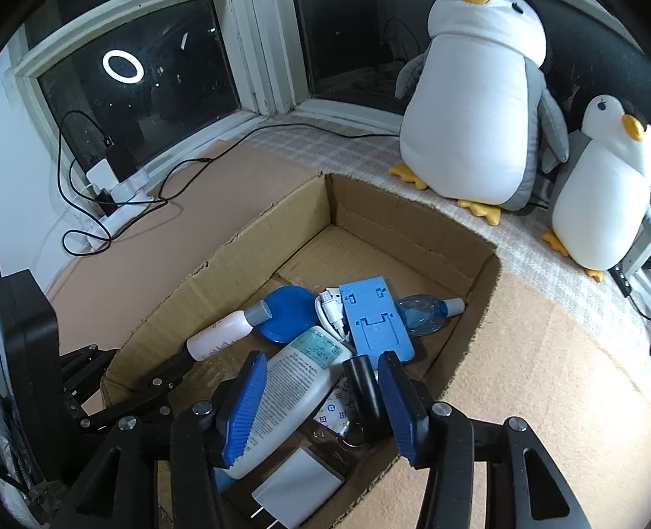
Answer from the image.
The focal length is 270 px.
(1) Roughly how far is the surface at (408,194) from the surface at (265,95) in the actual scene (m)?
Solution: Approximately 0.402 m
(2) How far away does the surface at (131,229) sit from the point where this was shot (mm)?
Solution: Approximately 335 mm
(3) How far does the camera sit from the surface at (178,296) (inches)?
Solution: Approximately 6.7 in
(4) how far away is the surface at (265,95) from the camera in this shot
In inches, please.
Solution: Approximately 19.0 in
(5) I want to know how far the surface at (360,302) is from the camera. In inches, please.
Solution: Approximately 7.7 in
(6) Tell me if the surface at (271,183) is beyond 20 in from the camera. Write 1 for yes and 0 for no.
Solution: 0
